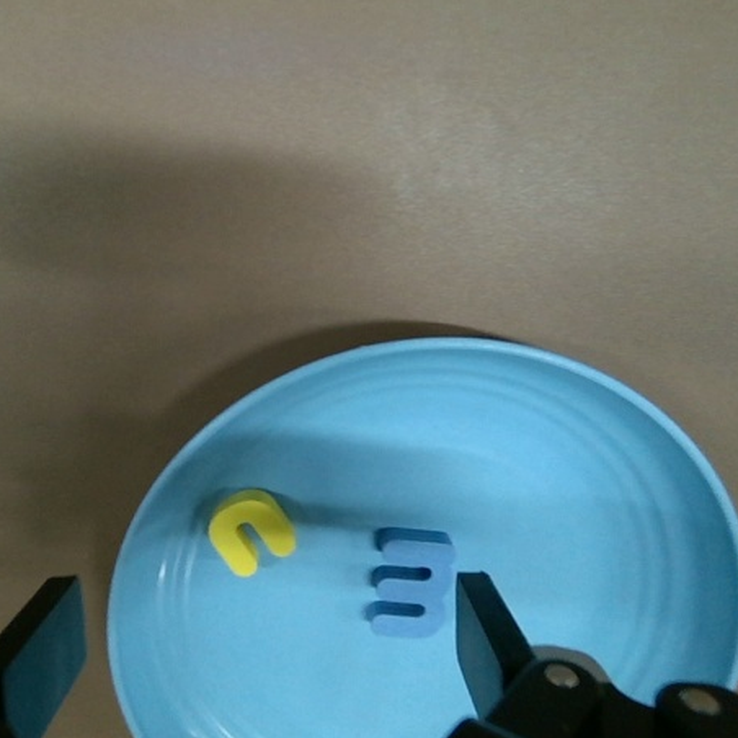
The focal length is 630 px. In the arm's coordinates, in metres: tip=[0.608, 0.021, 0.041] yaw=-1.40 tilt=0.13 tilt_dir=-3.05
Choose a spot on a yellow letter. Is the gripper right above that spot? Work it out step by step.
Yellow letter: at (250, 531)
Where the gripper would land: (277, 517)
Error right in the picture ≈ -0.009 m
Error up in the picture ≈ -0.008 m
Picture right, in the arm's axes = (cos(yaw), sin(yaw)) = (cos(-1.40), sin(-1.40)) = (0.170, -0.985)
Picture up, in the arm's axes = (-sin(yaw), cos(yaw)) = (0.985, 0.170)
Move = error right × picture right + error up × picture up = -0.009 × (0.170, -0.985) + (-0.008) × (0.985, 0.170) = (-0.009, 0.008) m
New position = tip + move = (0.608, 0.021) + (-0.009, 0.008) = (0.599, 0.029) m
Distance to move = √((-0.009)² + 0.008²) = 0.012 m
Lined up (within 0.02 m)? 0.012 < 0.02, so yes
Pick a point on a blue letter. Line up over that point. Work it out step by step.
Blue letter: at (413, 580)
Where the gripper would land: (277, 517)
Error right in the picture ≈ 0.043 m
Error up in the picture ≈ -0.025 m
Picture right, in the arm's axes = (cos(yaw), sin(yaw)) = (cos(-1.40), sin(-1.40)) = (0.170, -0.985)
Picture up, in the arm's axes = (-sin(yaw), cos(yaw)) = (0.985, 0.170)
Move = error right × picture right + error up × picture up = 0.043 × (0.170, -0.985) + (-0.025) × (0.985, 0.170) = (-0.017, -0.047) m
New position = tip + move = (0.608, 0.021) + (-0.017, -0.047) = (0.591, -0.026) m
Distance to move = √((-0.017)² + (-0.047)²) = 0.050 m
Lined up before moving (within 0.02 m)? 0.050 ≥ 0.02, so no
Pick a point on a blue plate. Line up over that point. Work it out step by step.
Blue plate: at (635, 448)
Where the gripper would land: (277, 517)
Error right in the picture ≈ 0.109 m
Error up in the picture ≈ 0.023 m
Picture right, in the arm's axes = (cos(yaw), sin(yaw)) = (cos(-1.40), sin(-1.40)) = (0.170, -0.985)
Picture up, in the arm's axes = (-sin(yaw), cos(yaw)) = (0.985, 0.170)
Move = error right × picture right + error up × picture up = 0.109 × (0.170, -0.985) + 0.023 × (0.985, 0.170) = (0.041, -0.103) m
New position = tip + move = (0.608, 0.021) + (0.041, -0.103) = (0.649, -0.082) m
Distance to move = √(0.041² + (-0.103)²) = 0.111 m
Lined up before moving (within 0.02 m)? 0.111 ≥ 0.02, so no
